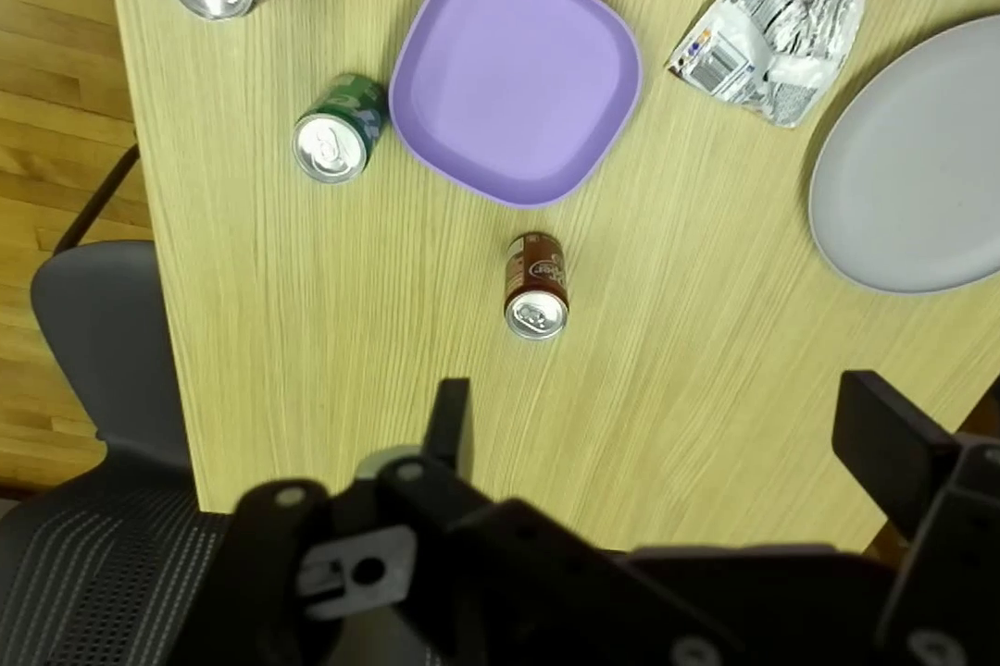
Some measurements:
As the crow flies, the grey oval plate at (965, 152) to the purple plate at (517, 92) is 390 mm.
The camera is separated from the green Sprite can at (337, 129) by 489 mm.
The dark red Dr Pepper can at (534, 278) has a width of 53 mm.
